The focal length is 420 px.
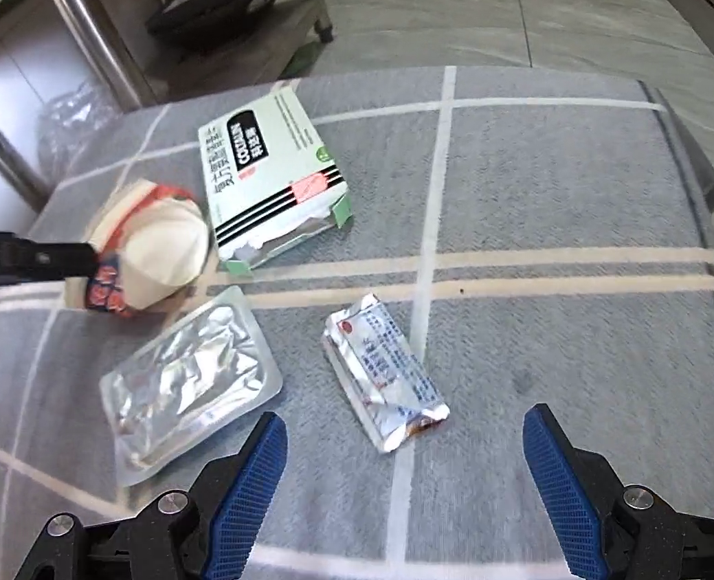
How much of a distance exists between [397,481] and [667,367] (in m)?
0.113

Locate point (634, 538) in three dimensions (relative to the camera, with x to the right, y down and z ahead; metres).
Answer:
(0.051, 0.047, 0.056)

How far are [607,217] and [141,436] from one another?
0.781ft

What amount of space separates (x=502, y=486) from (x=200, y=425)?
0.121 meters

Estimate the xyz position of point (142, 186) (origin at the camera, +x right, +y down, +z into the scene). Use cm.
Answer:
(-13.3, -6.4, 23.1)

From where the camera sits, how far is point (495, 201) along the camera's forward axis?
191 mm

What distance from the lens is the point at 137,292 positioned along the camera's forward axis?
0.648ft

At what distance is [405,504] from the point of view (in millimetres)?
134

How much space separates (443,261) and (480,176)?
55mm

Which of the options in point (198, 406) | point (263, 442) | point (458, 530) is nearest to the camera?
point (263, 442)

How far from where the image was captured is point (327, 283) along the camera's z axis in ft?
0.631

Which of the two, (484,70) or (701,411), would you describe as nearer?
(701,411)

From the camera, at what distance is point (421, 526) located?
128 mm

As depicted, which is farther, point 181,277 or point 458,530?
point 181,277

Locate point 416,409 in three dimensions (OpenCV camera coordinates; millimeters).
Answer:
(20, 40, 138)

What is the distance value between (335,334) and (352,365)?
0.60 inches

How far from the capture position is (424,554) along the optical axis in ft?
0.401

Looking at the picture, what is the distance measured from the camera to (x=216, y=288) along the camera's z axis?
0.210 metres

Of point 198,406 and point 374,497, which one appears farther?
point 198,406

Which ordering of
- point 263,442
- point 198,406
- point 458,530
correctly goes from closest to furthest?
1. point 263,442
2. point 458,530
3. point 198,406

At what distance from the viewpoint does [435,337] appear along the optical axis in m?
0.165

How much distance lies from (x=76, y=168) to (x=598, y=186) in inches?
16.97

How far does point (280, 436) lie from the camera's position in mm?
113
